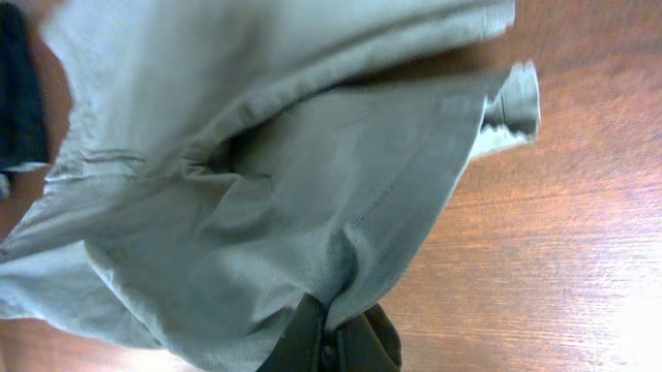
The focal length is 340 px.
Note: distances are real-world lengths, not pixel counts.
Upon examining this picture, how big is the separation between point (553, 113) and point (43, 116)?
2.273 ft

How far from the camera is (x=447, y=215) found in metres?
0.267

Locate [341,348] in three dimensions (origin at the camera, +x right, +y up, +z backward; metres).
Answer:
(0.003, -0.031, -0.062)

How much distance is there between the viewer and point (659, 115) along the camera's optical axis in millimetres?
203

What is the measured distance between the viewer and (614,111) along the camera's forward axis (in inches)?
8.35

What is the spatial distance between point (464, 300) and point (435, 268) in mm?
33

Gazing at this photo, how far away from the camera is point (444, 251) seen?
0.272 m

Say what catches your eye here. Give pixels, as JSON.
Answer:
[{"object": "leg hem", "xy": [341, 279]}]

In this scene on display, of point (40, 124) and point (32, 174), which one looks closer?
point (40, 124)

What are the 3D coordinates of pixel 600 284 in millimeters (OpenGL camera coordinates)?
(185, -68, -226)

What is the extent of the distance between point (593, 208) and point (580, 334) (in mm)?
91

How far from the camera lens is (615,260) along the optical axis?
8.68 inches

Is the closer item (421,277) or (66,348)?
(421,277)

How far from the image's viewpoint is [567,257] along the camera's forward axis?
233 mm

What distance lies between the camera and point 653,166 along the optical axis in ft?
0.679

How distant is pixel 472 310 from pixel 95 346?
1.967ft

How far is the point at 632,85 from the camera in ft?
0.680
